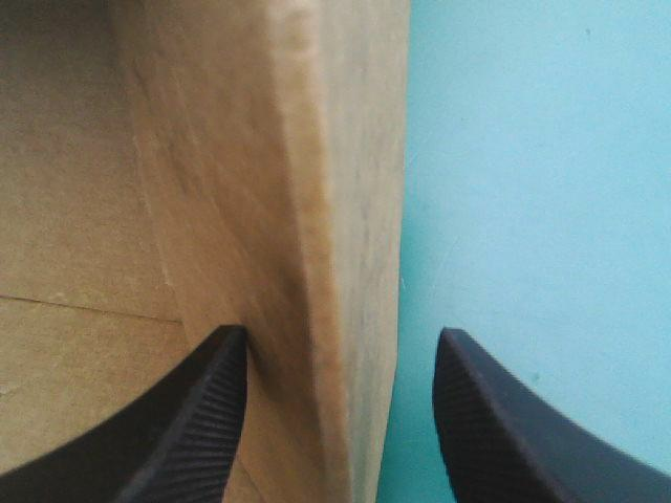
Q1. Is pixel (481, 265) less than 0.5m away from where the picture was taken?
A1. Yes

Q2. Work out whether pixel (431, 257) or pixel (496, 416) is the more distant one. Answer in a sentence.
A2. Between pixel (431, 257) and pixel (496, 416), the object deeper in the scene is pixel (431, 257).

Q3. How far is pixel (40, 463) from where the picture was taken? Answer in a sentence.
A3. Pixel (40, 463) appears at a camera distance of 0.067m.

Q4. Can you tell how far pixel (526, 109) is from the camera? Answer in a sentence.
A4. In this image, the depth of pixel (526, 109) is roughly 0.246m.

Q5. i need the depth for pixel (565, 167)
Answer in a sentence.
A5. Seen from the camera, pixel (565, 167) lies at a depth of 0.236m.

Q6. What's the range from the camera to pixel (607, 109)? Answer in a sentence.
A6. The camera sees pixel (607, 109) at a depth of 0.238m.

